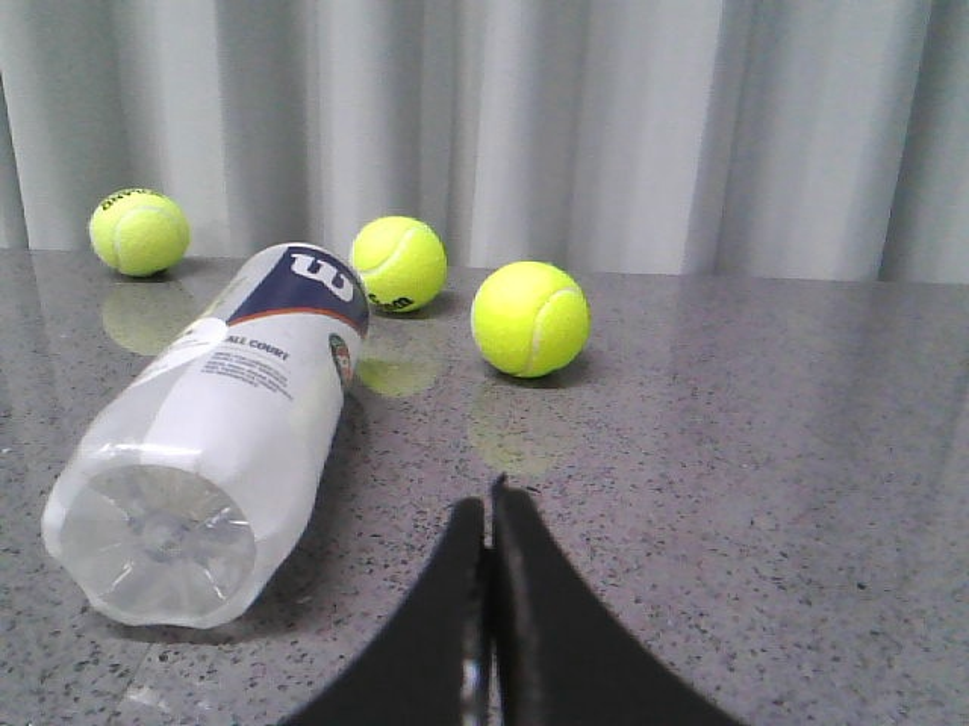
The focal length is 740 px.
Ignore everything else; how wide is the can (centimetres)? Reply in plain English. Width-wise, the can comes in at 7 cm.
